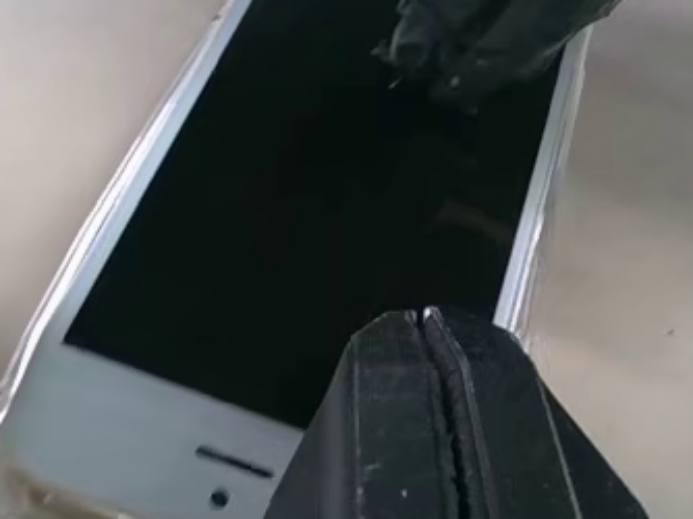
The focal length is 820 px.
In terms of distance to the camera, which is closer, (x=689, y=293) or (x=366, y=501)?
(x=366, y=501)

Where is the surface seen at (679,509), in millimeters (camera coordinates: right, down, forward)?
(44, 33, 105)

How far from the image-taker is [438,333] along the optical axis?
0.285 feet

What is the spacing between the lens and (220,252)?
0.371 feet

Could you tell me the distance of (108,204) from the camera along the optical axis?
11.6cm

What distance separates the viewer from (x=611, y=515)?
62mm

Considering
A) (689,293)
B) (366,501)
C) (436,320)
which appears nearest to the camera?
(366,501)

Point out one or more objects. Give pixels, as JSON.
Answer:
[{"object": "clear plastic phone case", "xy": [1, 470]}]

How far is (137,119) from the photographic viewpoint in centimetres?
12.5

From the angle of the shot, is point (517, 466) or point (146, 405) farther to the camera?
point (146, 405)

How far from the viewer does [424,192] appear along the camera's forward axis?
123mm

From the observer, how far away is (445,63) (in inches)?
4.90

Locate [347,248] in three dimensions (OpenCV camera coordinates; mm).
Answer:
(0, -2, 117)

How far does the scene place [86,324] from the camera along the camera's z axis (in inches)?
4.11

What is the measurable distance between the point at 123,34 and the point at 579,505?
0.347ft

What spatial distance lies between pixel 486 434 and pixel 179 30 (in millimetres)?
95

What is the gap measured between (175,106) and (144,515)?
63 millimetres
